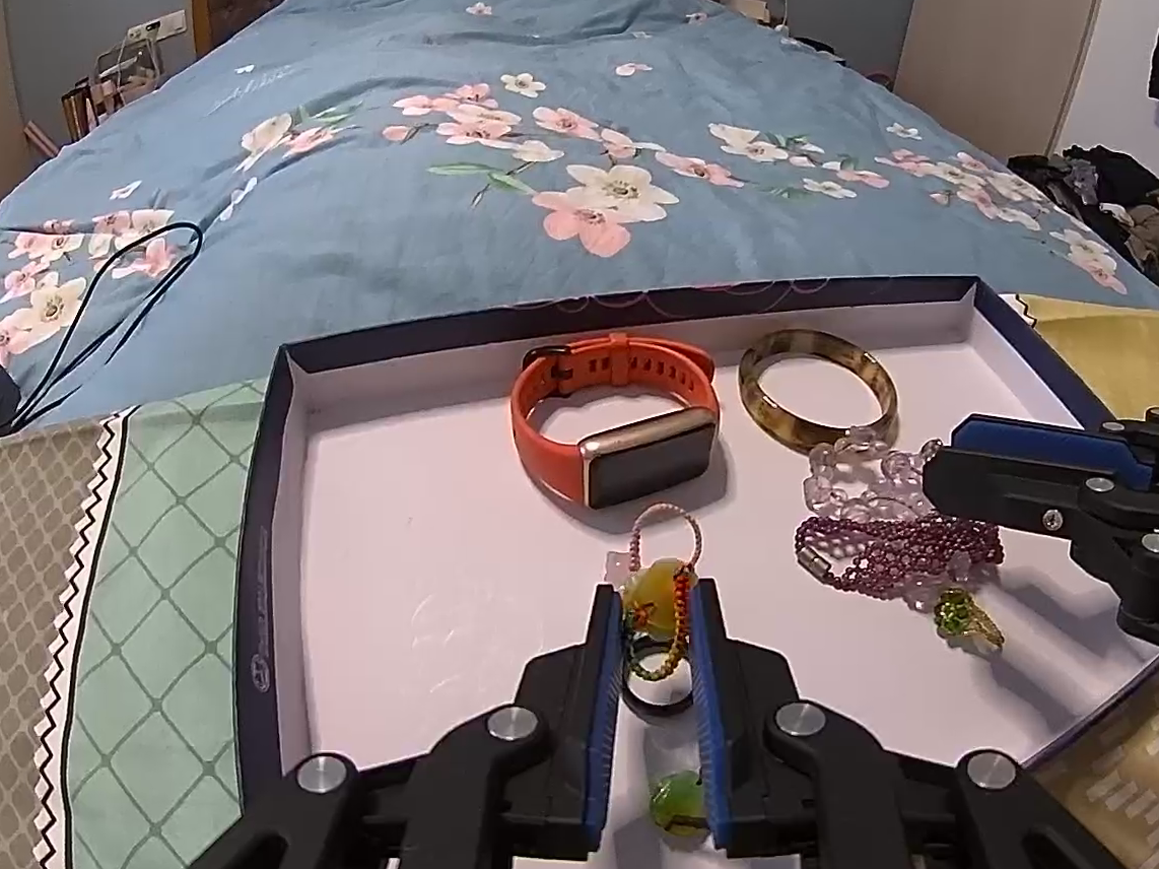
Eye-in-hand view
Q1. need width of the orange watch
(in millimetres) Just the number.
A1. 65

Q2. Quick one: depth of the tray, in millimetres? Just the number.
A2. 166

